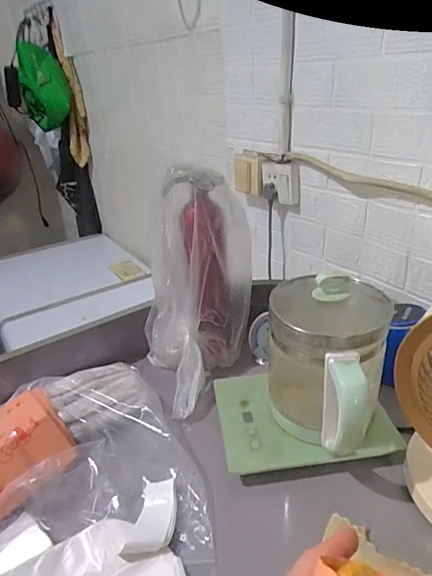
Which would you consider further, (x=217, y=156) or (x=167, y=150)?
(x=167, y=150)

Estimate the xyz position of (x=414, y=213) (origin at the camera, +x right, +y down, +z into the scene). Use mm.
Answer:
(323, -121, 685)

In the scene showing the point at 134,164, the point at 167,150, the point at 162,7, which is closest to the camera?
the point at 162,7

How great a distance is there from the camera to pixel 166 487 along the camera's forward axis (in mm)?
534

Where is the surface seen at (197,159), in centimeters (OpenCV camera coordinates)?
(-4.8, -33.7, 109.8)

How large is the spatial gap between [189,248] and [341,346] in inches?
11.00

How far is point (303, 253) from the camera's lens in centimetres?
93.9

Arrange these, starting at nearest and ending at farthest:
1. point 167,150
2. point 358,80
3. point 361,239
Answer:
point 358,80, point 361,239, point 167,150

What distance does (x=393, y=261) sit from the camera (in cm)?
75.3

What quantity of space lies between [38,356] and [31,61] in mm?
988

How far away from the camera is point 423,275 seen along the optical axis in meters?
0.716

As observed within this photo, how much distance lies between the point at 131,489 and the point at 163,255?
34.5cm

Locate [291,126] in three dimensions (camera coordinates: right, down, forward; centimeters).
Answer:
(14.7, -31.5, 82.1)

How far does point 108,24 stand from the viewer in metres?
1.095

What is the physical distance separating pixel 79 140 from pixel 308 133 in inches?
40.13

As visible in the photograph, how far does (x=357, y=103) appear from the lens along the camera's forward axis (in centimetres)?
69.6

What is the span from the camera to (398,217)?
710mm

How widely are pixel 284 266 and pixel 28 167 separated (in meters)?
1.348

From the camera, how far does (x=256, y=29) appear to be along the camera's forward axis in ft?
2.564

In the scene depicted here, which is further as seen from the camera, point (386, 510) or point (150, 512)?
point (386, 510)

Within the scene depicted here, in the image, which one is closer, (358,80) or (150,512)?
(150,512)

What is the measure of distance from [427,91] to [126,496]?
69.0cm

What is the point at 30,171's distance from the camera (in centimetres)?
184.4
